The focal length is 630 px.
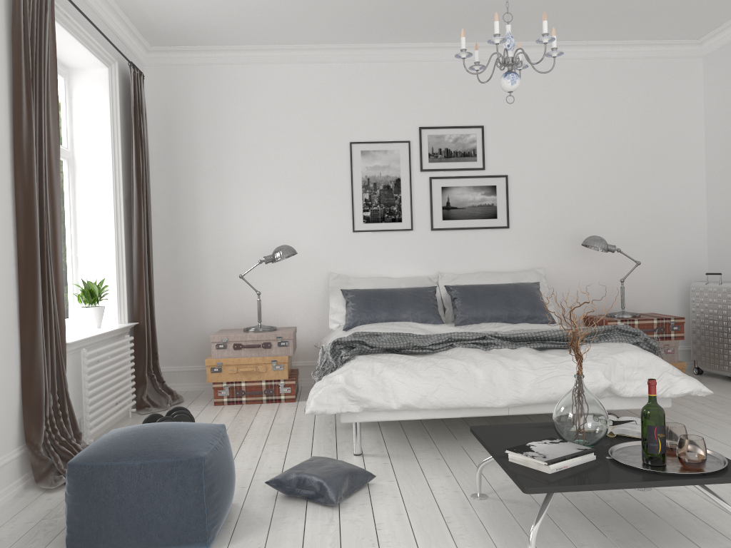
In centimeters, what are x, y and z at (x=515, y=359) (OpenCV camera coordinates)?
(85, 48, 358)

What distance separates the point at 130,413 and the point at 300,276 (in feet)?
6.03

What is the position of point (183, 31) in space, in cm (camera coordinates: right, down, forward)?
(-149, -199, 517)

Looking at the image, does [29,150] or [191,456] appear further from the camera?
[29,150]

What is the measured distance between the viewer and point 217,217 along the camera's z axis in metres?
5.64

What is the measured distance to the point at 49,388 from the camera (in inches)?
131

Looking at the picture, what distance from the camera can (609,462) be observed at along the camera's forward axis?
2.31 meters

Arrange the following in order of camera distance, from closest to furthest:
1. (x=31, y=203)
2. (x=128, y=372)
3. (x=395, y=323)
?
(x=31, y=203)
(x=128, y=372)
(x=395, y=323)

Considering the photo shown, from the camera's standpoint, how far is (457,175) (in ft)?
18.9

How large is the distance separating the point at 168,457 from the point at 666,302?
197 inches

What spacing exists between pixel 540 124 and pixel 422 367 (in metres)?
3.25

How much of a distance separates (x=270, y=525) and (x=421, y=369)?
1230 mm

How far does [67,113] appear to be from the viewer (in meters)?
4.71

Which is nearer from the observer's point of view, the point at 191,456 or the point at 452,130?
the point at 191,456

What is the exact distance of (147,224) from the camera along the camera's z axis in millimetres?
5109

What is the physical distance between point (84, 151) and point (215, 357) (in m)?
1.84

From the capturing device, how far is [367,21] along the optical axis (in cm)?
511

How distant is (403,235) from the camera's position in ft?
18.8

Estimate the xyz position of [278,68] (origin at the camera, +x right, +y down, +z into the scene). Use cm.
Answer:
(-78, -184, 566)

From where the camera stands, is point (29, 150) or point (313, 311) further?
point (313, 311)

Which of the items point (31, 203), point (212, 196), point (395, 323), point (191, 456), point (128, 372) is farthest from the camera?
point (212, 196)

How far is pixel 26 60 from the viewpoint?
10.6 ft

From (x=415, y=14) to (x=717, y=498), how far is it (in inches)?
160
